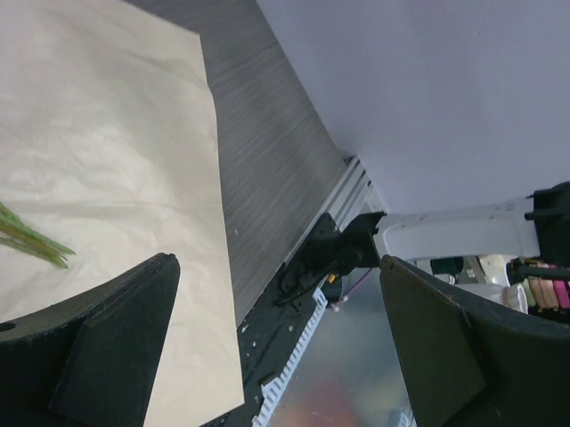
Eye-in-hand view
Question: What is the Euclidean distance from the gripper fingertips to the paper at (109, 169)? I need it in cm. Answer in a sentence.
Answer: Measured at the fingertips, my distance to the paper is 31.7 cm.

